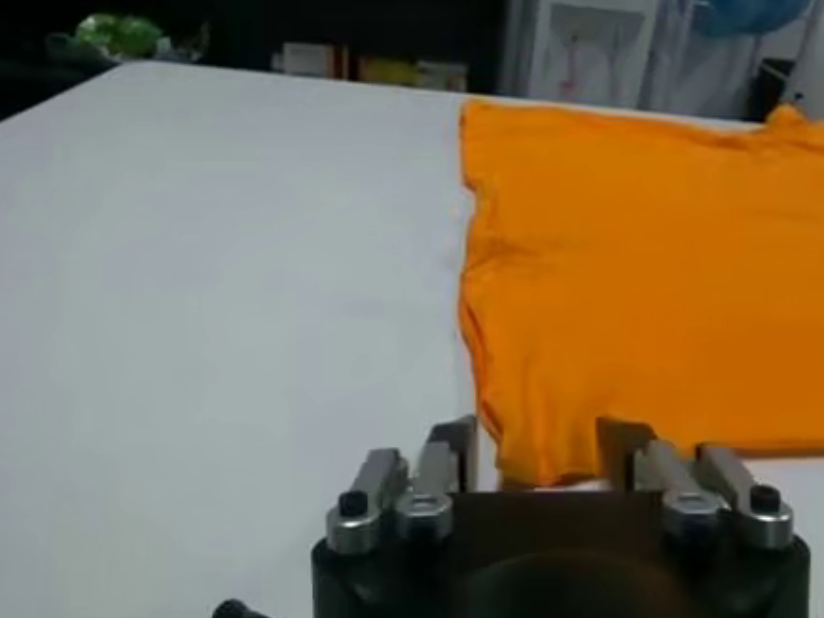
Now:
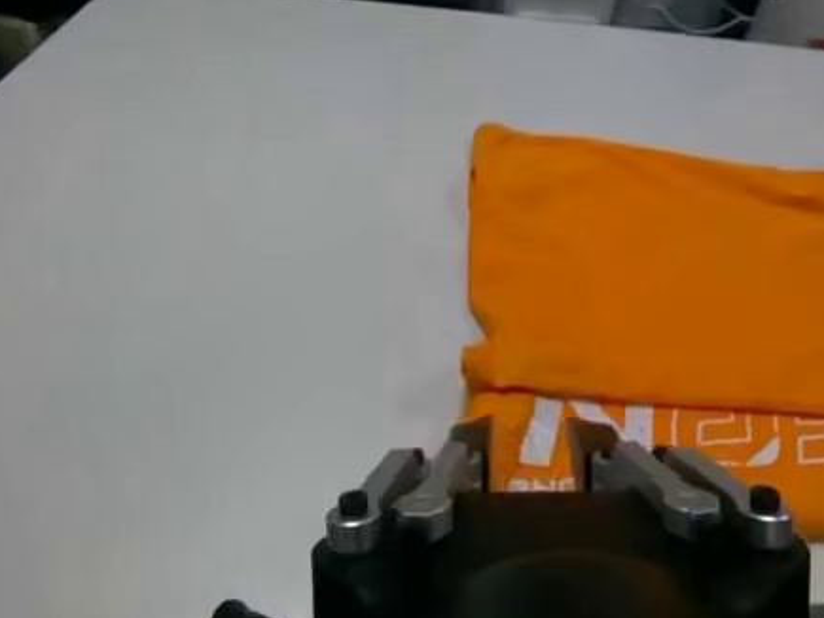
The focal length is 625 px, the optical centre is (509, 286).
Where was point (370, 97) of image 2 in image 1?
[377, 162]
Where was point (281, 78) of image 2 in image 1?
[282, 144]
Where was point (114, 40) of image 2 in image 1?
[112, 109]
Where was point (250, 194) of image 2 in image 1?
[224, 246]
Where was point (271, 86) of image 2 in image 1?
[270, 150]
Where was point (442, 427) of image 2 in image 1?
hidden
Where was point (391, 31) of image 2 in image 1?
[405, 108]
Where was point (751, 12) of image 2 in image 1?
hidden
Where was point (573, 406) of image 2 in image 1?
hidden
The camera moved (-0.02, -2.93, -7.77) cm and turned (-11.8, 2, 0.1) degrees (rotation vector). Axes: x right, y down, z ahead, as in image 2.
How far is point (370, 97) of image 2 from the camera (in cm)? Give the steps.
In image 1: (377, 162)
Lens distortion: small
With the camera's turn undone = (377, 162) rotated by (11.8, -2, -0.1) degrees = (344, 19)
Shift in y = 19 - 97 = -78 px
Pixels from centre = 19 - 286 = -267 px
Depth = (focal length × move down - pixels from centre × move ahead) / shift = (625 × (-2.93) - (-267) × (-7.77)) / (-78) = (-1831.25 - 2074.59) / (-78) = -3905.84 / (-78) = 50.1 cm
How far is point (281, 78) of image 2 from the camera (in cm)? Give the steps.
In image 1: (282, 144)
Lens distortion: small
With the camera's turn undone = (282, 144) rotated by (11.8, -2, -0.1) degrees = (239, -3)
Shift in y = -3 - 78 = -81 px
Pixels from centre = -3 - 286 = -289 px
Depth = (focal length × move down - pixels from centre × move ahead) / shift = (625 × (-2.93) - (-289) × (-7.77)) / (-81) = (-1831.25 - 2245.53) / (-81) = -4076.78 / (-81) = 50.3 cm
